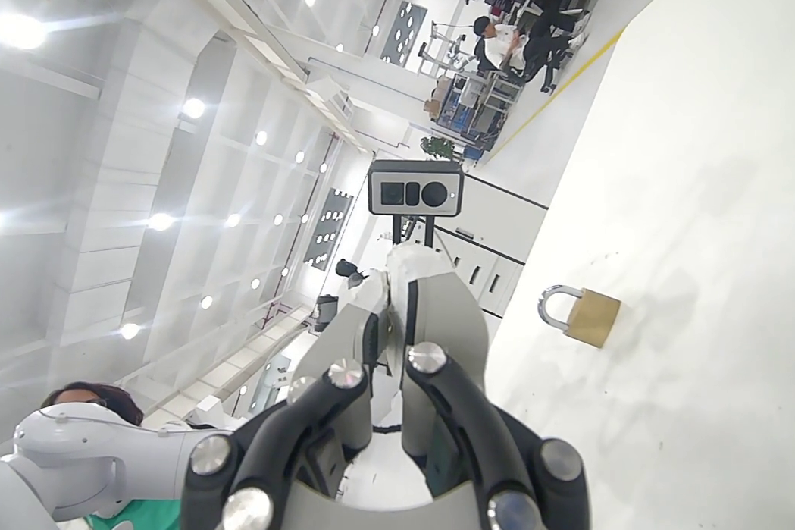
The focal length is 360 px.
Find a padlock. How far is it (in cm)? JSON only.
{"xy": [595, 312], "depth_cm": 29.6}
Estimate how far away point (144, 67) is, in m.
2.98
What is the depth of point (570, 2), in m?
4.22
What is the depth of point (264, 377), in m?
6.70
